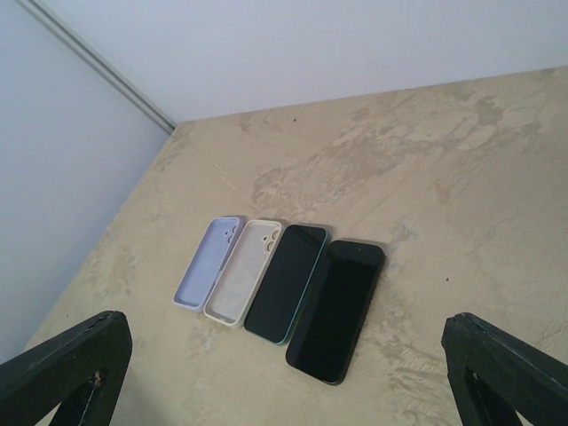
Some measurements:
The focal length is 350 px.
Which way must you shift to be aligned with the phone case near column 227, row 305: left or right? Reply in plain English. The phone case near column 227, row 305 lies to the gripper's left.
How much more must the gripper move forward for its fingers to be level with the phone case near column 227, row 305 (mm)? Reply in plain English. Measured along the approach axis, the fingertips are short of the phone case near column 227, row 305 by 285 mm.
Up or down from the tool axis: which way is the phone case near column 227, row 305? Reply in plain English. In the tool frame, pointing straight at the phone case near column 227, row 305 requires the gripper to move down.
